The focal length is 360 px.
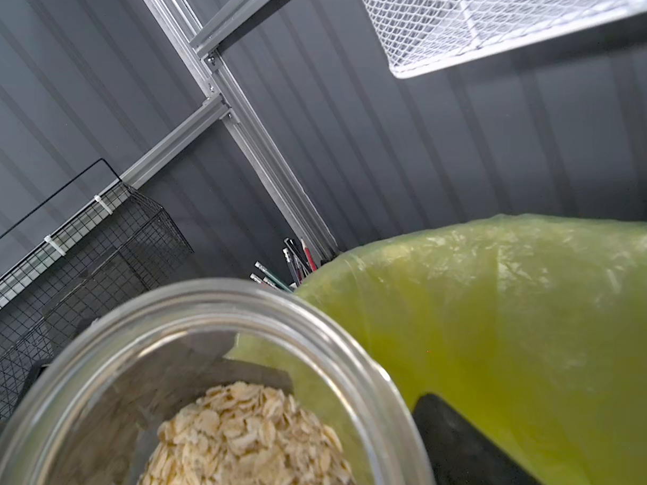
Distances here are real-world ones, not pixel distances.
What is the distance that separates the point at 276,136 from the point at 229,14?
0.726 ft

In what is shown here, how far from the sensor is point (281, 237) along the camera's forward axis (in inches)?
28.62

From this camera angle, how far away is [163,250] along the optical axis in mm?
565

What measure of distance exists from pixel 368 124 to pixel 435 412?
42.3 cm

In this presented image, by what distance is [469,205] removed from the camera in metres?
0.478

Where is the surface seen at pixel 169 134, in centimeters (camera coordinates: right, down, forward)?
(-25.8, -16.9, 54.9)

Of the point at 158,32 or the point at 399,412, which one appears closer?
the point at 399,412

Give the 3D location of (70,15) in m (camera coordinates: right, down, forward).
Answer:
(-0.371, -0.315, 0.438)

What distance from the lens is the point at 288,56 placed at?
47.4cm

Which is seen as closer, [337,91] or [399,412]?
[399,412]

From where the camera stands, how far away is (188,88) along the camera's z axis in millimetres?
569

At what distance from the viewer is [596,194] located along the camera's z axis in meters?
0.381

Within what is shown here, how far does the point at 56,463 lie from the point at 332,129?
507mm

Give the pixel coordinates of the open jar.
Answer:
(97,394)

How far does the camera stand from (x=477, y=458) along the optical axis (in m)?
0.087

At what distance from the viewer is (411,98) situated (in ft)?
1.359

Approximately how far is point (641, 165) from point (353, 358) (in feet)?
1.187

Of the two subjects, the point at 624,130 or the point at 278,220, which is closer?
the point at 624,130
